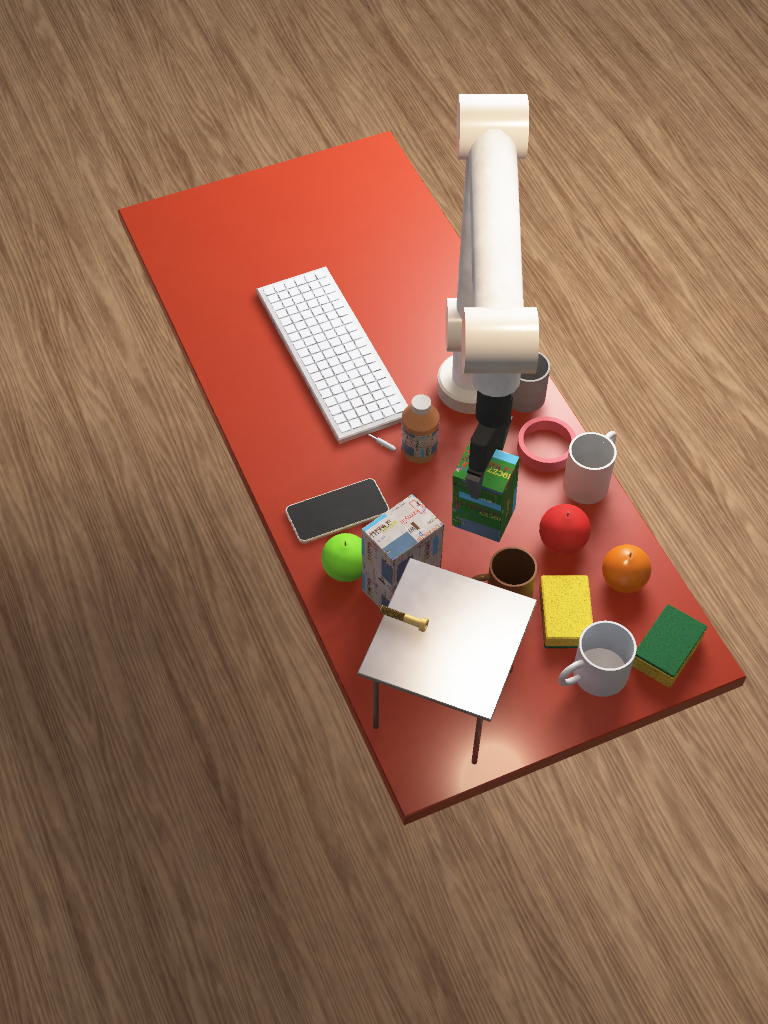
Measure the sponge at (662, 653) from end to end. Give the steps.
Actual size ≈ 10.7 cm
Opposite edges: (648, 675), (688, 615)
Size in the image = √((688 − 648)² + (675 − 615)²) = 72 px
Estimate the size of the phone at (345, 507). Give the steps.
Actual size ≈ 14.8 cm
Opposite edges: (292, 526), (382, 495)
Size in the image = √((382 − 292)² + (526 − 495)²) = 95 px
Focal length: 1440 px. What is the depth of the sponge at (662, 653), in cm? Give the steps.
Distance = focal length × actual size ÷ size in the image = 1440 × 10.7 ÷ 72 = 214.0 cm
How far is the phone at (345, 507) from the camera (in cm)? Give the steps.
Distance = focal length × actual size ÷ size in the image = 1440 × 14.8 ÷ 95 = 224.3 cm
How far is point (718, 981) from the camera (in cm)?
259.5
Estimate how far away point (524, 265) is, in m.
3.61
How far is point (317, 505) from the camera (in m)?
2.21
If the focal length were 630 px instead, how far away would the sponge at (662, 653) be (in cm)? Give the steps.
Distance = focal length × actual size ÷ size in the image = 630 × 10.7 ÷ 72 = 93.6 cm
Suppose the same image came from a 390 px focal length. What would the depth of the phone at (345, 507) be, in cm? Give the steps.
Distance = focal length × actual size ÷ size in the image = 390 × 14.8 ÷ 95 = 60.8 cm
